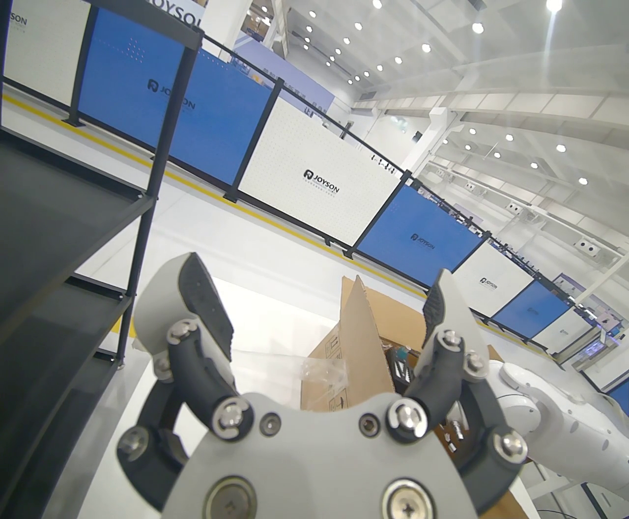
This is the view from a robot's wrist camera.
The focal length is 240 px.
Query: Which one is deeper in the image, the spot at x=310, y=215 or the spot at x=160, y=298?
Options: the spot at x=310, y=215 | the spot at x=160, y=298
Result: the spot at x=310, y=215
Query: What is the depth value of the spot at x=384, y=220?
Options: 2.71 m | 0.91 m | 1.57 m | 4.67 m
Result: 2.71 m
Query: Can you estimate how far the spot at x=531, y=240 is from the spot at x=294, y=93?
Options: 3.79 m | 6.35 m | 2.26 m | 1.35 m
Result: 6.35 m
